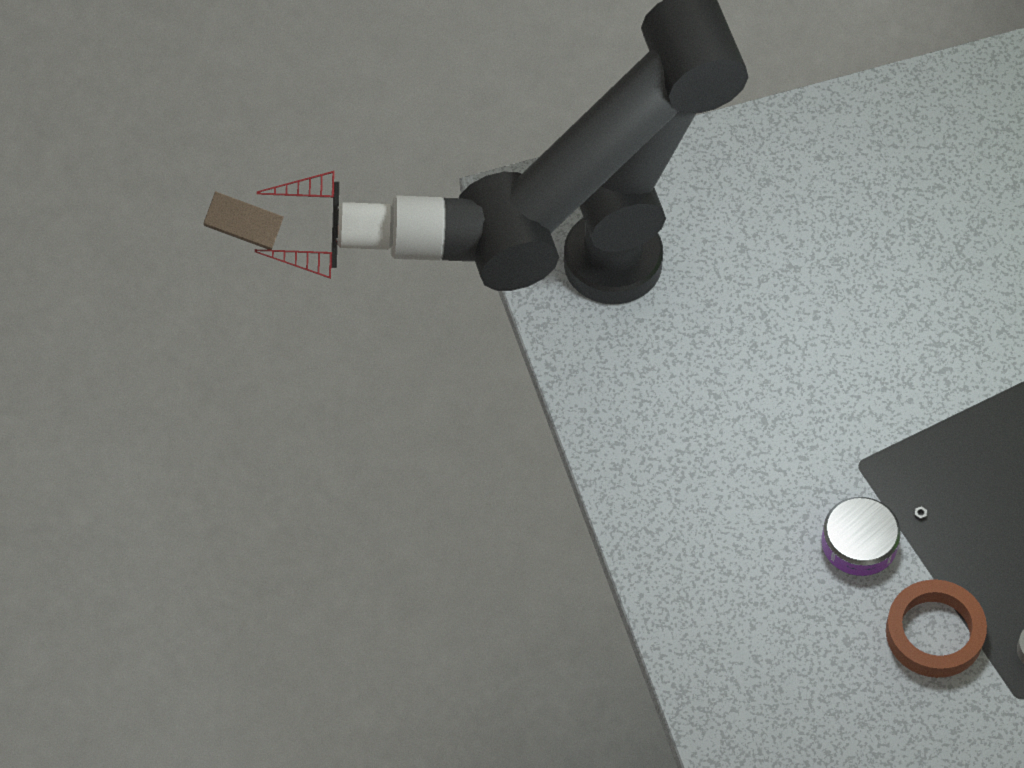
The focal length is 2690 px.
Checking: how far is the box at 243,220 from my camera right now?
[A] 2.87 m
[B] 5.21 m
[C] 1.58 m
A
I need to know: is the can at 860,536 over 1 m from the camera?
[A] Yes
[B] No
A
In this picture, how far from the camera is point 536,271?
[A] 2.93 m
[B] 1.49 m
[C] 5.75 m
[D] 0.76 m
A
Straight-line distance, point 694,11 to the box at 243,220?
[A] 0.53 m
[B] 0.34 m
A
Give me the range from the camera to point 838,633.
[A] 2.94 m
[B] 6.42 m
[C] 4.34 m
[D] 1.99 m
A
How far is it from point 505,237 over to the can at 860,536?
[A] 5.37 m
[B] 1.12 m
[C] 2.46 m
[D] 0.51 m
D
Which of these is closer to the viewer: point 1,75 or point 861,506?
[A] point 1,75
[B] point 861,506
B
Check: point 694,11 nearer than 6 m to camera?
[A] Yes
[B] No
A
